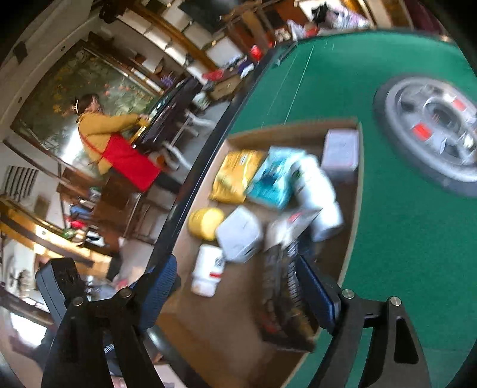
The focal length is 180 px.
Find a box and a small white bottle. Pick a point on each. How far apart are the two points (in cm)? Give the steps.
Box: pixel (214, 332), depth ~ 18.0 cm
Small white bottle: pixel (209, 267), depth ~ 19.1 cm
Offset in the image plane ~ 8.3 cm
Depth offset = 19.1 - 18.0 = 1.1 cm
Straight-line distance = sqrt(offset in the image plane**2 + depth offset**2) = sqrt(8.3**2 + 1.1**2) = 8.4 cm
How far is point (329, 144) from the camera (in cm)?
15.2
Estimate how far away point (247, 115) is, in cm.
34.1
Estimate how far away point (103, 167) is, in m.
1.104
